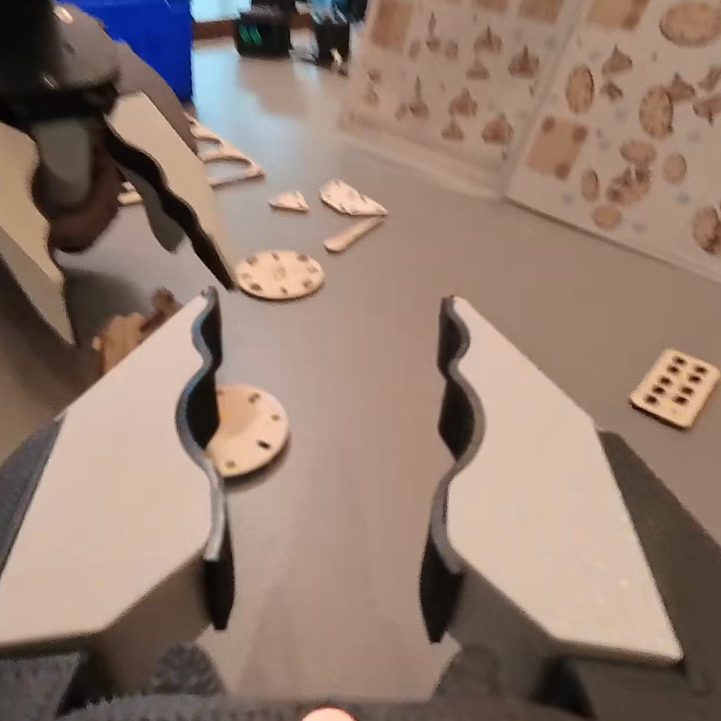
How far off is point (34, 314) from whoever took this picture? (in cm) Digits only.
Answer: 30.8
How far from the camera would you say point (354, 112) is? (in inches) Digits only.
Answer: 20.2
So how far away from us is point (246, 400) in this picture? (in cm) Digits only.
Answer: 25.8
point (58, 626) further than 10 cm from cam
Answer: No
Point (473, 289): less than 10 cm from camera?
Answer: No
